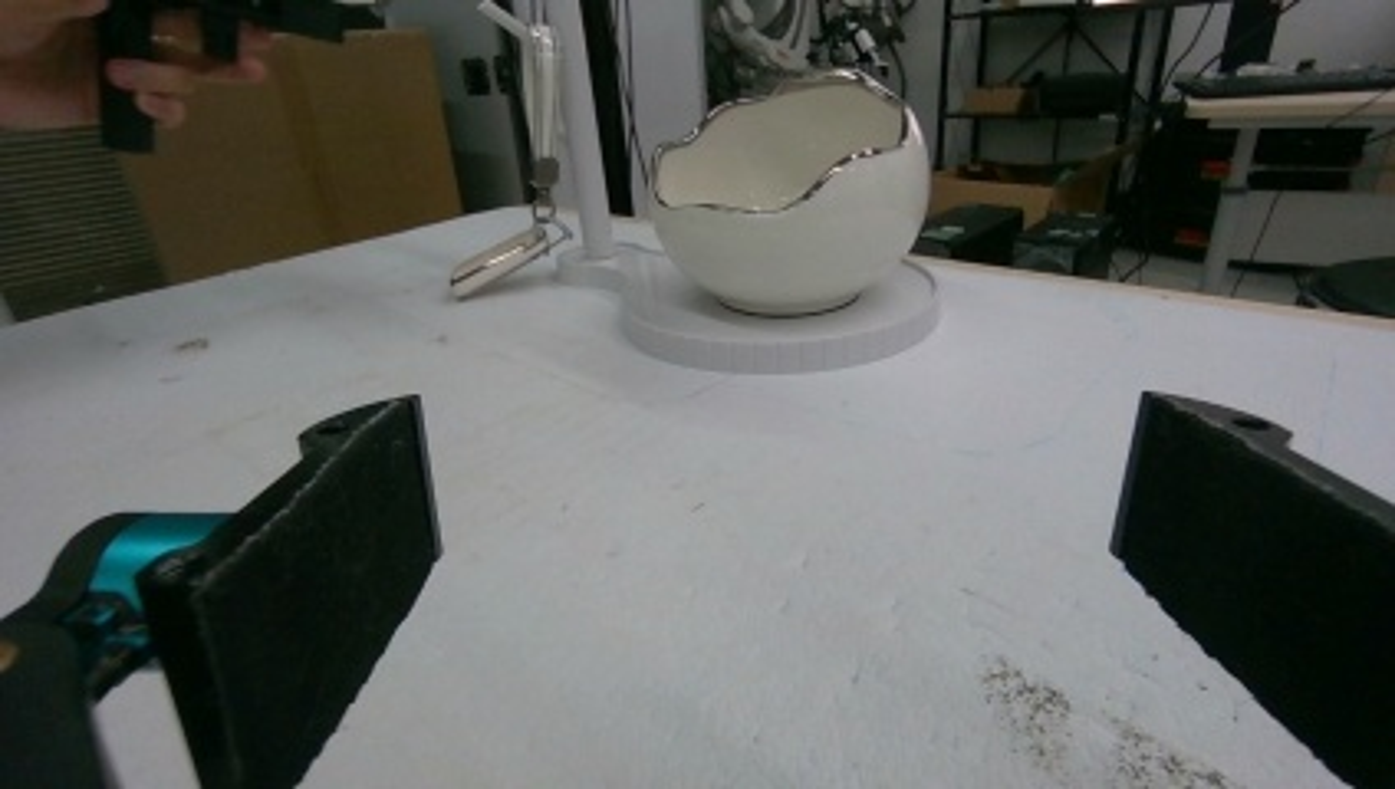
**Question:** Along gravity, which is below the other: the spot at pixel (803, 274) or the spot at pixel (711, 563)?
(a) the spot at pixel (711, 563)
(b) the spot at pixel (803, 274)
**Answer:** a

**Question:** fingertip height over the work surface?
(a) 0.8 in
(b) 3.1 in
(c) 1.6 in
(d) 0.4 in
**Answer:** b

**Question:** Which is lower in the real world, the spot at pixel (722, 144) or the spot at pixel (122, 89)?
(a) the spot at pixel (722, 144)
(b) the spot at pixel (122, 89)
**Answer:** a

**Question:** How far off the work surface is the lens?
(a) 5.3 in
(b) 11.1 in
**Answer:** a

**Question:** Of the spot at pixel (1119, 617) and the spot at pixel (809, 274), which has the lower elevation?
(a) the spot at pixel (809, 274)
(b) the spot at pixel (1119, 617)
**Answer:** b

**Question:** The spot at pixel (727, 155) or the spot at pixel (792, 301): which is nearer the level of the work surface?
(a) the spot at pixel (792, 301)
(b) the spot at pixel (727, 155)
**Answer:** a

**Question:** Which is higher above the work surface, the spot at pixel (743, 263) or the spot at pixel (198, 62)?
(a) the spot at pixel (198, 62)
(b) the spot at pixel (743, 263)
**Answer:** a

